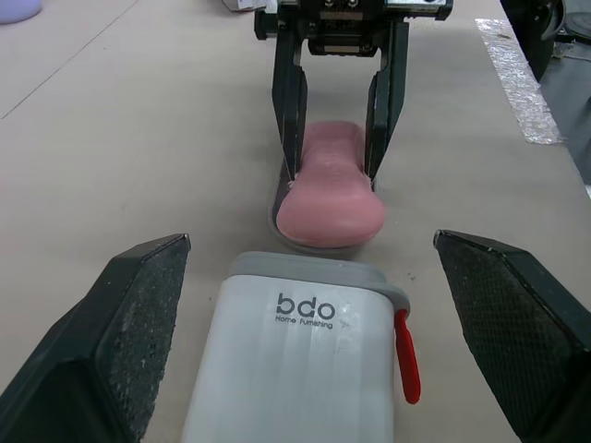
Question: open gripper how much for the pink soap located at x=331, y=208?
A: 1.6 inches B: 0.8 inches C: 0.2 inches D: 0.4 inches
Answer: A: 1.6 inches

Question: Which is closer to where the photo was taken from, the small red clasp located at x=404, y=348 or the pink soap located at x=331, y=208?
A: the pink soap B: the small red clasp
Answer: B: the small red clasp

